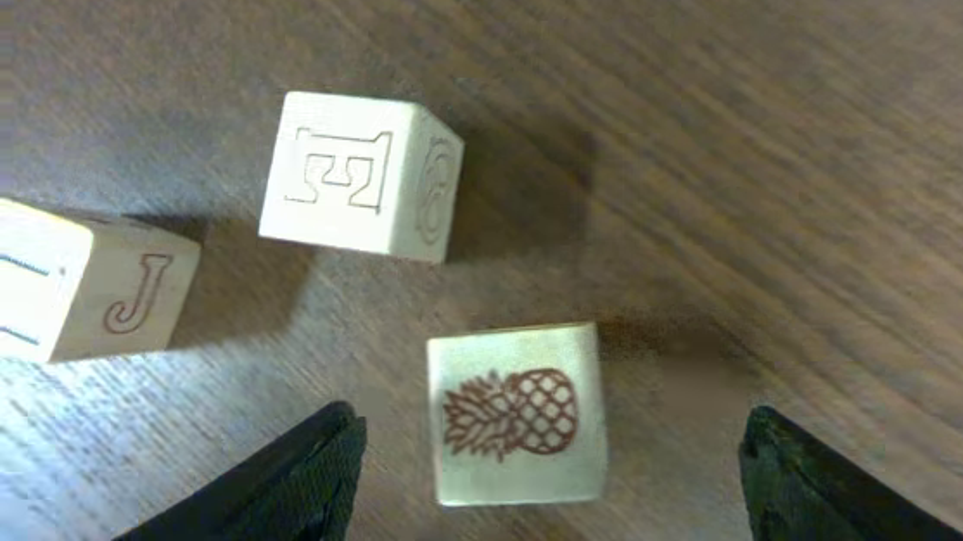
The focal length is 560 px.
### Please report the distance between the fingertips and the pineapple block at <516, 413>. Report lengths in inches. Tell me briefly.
Close to 0.3 inches.

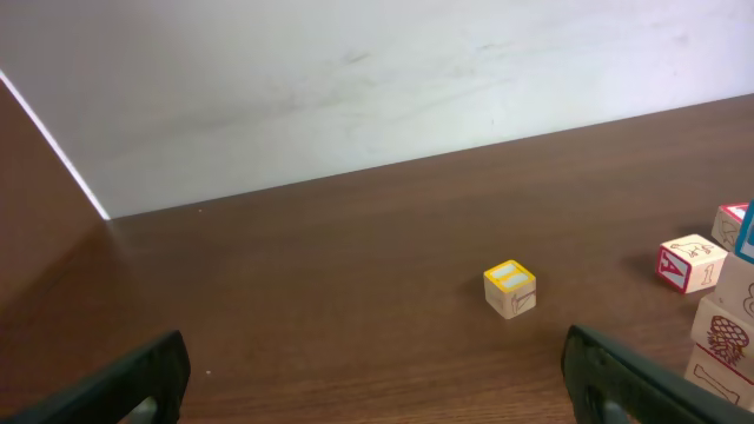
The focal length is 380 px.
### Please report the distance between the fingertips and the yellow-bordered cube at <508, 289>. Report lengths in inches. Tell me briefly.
Close to 8.8 inches.

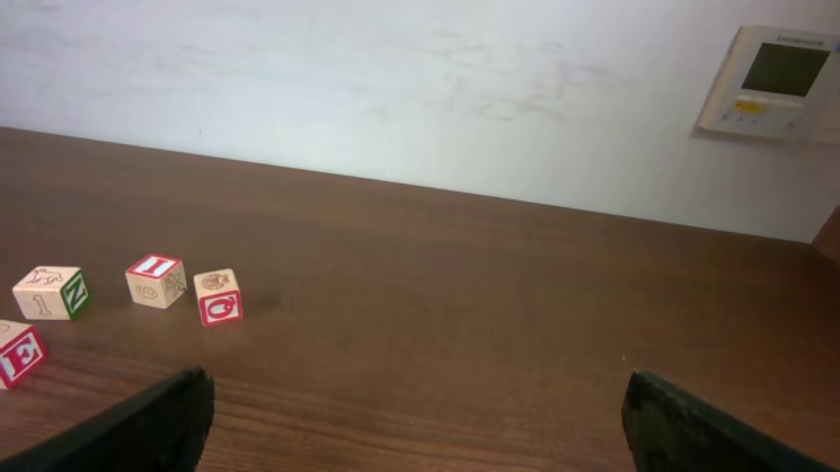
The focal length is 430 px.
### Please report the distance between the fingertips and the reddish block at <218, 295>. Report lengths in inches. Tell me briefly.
Close to 10.9 inches.

